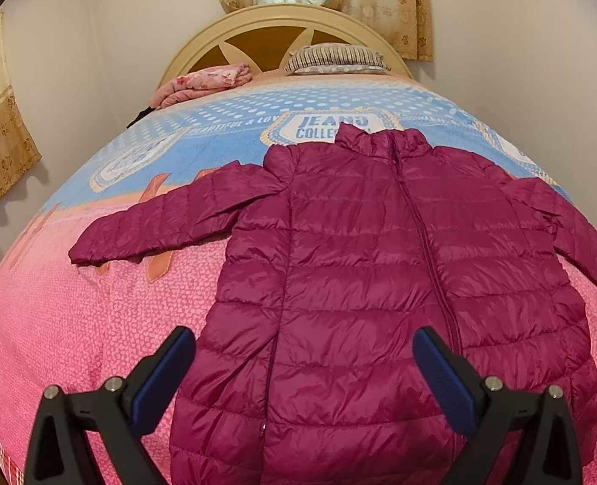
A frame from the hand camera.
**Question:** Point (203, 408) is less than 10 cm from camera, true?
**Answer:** no

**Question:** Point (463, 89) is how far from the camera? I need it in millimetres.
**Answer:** 1373 mm

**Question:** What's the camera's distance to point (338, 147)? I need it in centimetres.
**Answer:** 39.9 cm

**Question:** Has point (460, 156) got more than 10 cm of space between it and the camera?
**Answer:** yes

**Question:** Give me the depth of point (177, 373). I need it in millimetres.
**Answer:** 80 mm

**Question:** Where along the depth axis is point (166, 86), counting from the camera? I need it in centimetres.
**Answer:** 112.3 cm

